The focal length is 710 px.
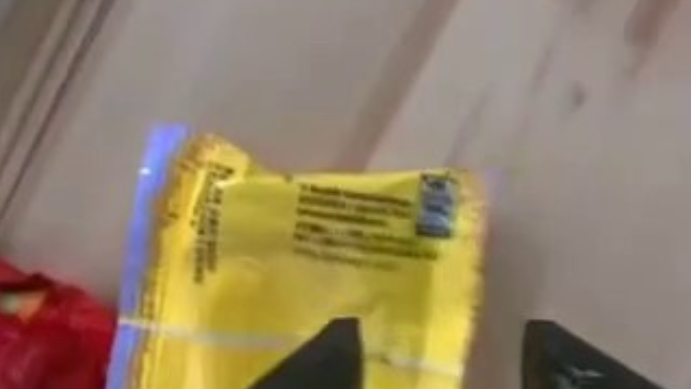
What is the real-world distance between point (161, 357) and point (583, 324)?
9.0 cm

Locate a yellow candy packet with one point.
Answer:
(305, 327)

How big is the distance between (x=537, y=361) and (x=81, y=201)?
10.8 cm

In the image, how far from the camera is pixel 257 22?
15.9cm

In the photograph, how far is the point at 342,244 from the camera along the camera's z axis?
0.136 m

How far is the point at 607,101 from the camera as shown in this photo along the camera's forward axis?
15.5cm

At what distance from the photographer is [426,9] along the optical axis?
0.158m

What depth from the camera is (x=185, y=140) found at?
15.0cm

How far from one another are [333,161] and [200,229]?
0.033m

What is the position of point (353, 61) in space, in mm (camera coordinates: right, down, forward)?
(2, -29, 158)

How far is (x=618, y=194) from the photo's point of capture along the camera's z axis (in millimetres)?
154

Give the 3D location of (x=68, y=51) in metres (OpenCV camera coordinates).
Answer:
(-0.060, -0.031, 0.159)

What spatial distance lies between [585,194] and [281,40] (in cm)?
7.5

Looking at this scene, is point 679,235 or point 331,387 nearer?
point 331,387

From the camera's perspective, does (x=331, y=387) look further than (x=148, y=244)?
No

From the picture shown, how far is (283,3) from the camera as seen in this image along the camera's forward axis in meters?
0.159

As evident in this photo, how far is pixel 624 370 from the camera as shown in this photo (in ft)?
0.269

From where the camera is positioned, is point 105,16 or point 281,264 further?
point 105,16
